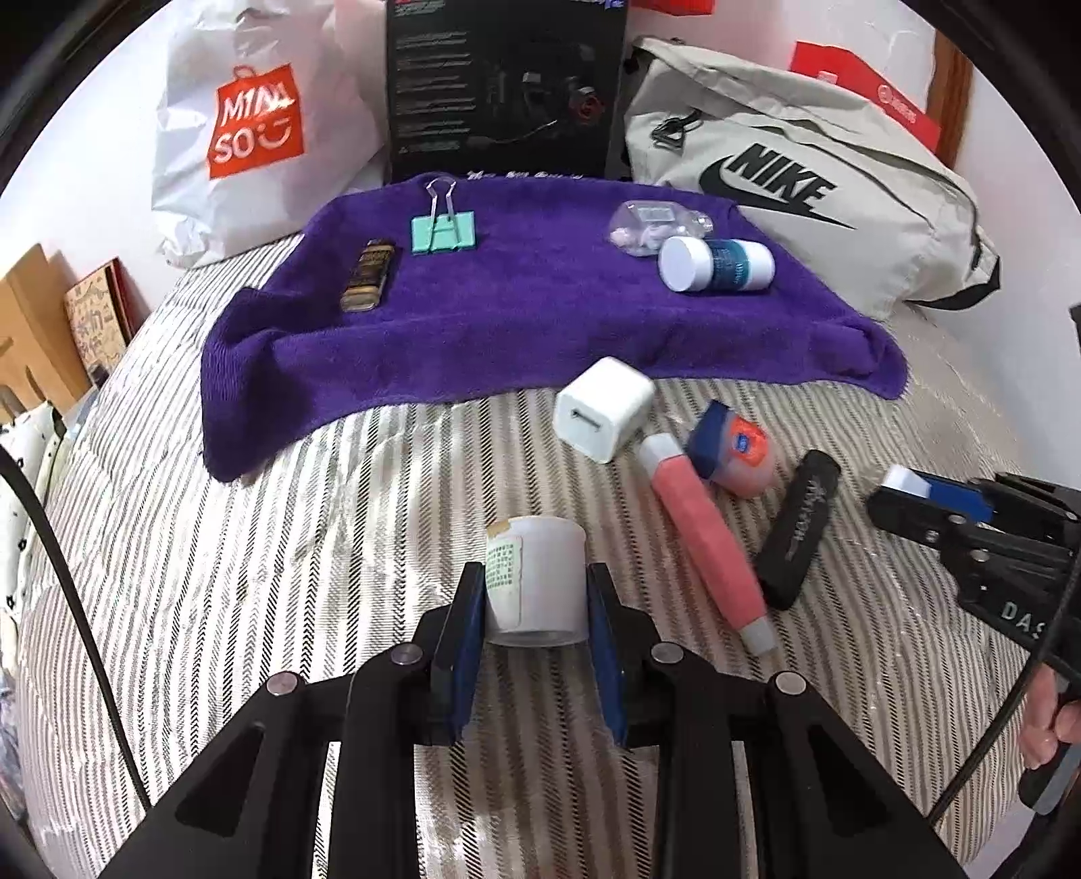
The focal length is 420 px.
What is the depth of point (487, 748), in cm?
9.7
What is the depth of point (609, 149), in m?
0.305
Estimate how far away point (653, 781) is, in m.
0.091
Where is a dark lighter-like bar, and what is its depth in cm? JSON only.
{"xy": [369, 276], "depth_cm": 20.7}
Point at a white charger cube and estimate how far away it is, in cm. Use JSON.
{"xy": [603, 408], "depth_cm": 14.1}
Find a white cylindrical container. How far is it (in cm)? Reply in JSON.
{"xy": [534, 582], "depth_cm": 9.9}
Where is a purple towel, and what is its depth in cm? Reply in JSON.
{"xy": [541, 317], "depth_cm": 15.0}
